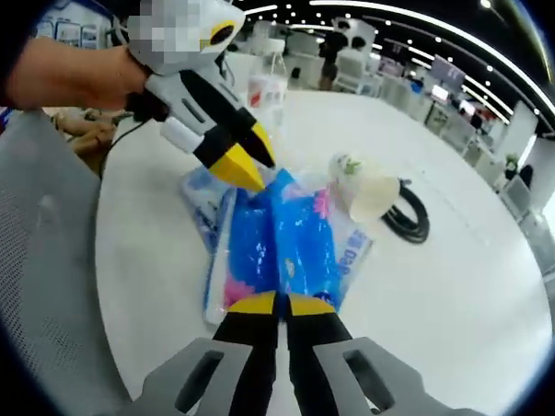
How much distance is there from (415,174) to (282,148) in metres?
0.294

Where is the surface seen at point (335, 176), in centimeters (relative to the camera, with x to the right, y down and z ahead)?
(7.3, -4.0, 23.8)

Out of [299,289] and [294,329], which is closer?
[294,329]

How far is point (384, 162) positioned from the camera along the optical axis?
348 millimetres

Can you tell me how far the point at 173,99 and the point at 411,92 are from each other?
3650 millimetres

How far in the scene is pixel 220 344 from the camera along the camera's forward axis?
58 mm

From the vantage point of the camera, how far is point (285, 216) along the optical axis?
163 mm

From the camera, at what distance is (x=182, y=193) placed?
223 millimetres

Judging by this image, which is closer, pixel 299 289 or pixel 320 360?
pixel 320 360

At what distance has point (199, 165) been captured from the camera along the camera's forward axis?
264 mm

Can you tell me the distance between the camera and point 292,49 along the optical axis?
3747 millimetres

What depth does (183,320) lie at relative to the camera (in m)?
0.129

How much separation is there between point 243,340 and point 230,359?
0.043 ft

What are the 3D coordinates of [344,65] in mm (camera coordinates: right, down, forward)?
(965, -2063, 2159)

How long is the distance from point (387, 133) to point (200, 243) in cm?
55.4

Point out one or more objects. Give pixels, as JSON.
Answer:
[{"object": "white round bench", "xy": [460, 268]}]

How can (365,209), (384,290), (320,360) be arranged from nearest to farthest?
(320,360) < (384,290) < (365,209)

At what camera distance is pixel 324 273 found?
5.63 inches
